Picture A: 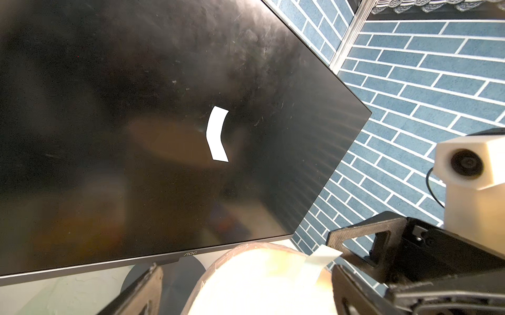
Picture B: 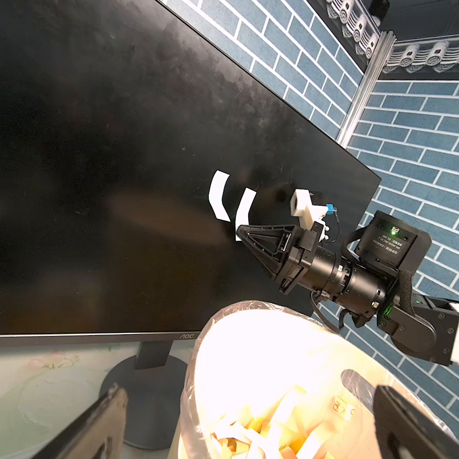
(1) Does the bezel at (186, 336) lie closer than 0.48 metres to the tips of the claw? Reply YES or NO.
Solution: YES.
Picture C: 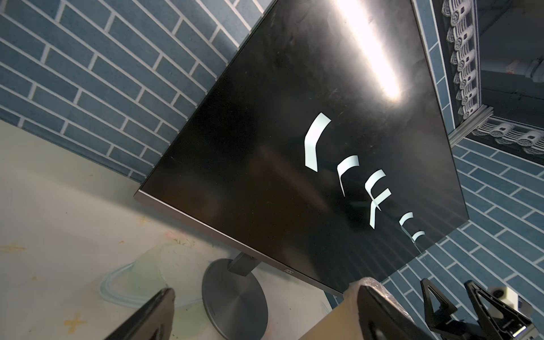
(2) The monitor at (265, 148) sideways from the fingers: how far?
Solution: 0.002 metres to the left.
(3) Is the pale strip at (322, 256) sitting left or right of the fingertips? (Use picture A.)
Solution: Right.
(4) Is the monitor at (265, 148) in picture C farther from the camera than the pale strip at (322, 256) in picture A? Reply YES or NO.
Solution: YES.
